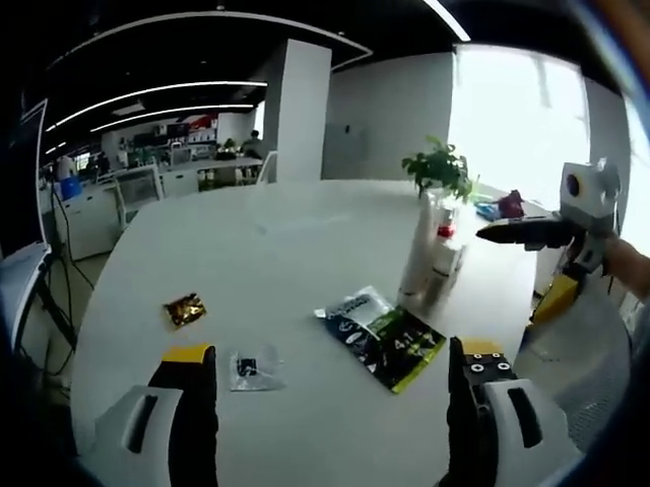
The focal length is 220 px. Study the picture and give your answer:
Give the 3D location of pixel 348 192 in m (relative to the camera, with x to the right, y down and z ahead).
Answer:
(0.089, -0.241, 0.996)

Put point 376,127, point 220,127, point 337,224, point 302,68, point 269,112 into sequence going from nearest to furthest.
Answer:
point 337,224
point 302,68
point 269,112
point 376,127
point 220,127

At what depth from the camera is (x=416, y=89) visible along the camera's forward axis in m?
2.126

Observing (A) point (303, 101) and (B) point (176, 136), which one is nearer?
(A) point (303, 101)

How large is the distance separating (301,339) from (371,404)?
119mm

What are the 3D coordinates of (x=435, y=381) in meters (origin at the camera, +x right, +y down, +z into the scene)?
(0.125, 0.165, 0.194)

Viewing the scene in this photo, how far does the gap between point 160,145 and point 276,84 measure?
324.2 cm

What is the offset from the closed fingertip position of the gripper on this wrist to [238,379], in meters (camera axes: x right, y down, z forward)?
(-0.097, 0.098, 0.060)

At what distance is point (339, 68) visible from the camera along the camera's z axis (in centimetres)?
293.2

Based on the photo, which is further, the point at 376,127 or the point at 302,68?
the point at 376,127

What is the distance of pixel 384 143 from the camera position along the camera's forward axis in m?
2.754

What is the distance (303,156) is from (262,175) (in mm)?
1237

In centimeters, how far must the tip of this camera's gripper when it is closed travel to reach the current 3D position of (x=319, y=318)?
17.2

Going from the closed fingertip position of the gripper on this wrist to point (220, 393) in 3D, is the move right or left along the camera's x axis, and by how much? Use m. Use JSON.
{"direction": "left", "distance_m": 0.112}

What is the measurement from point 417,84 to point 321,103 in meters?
1.381

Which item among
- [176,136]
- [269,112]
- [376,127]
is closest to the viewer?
[269,112]

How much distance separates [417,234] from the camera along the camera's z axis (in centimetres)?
26.1

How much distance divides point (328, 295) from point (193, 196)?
827 mm

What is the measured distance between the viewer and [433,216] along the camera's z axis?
24.8 centimetres

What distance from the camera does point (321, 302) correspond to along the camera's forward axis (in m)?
0.318

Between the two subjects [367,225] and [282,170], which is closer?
[367,225]

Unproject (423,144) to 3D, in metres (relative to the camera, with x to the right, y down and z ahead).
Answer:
(1.171, -1.242, 2.328)

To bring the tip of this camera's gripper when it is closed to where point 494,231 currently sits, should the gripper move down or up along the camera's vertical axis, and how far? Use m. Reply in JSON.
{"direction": "up", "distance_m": 0.064}

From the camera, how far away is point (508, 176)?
1.646 m

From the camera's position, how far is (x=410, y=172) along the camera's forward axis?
1.038 meters

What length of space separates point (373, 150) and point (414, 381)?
3165mm

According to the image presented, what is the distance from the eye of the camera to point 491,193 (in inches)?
72.72
